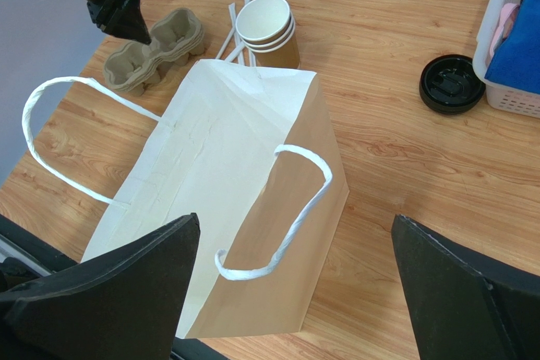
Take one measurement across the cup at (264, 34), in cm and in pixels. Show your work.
Physical size: about 8.4 cm
Edges: (240, 37), (295, 31)
Size in the image = sqrt((295 - 240)^2 + (37 - 31)^2) = 55 px
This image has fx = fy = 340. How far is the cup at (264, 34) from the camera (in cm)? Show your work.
Distance = focal length * physical size / size in the image = 340 * 8.4 / 55 = 51.9 cm
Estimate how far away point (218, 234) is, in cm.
40.3
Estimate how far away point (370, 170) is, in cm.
50.6
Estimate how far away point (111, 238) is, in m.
0.267
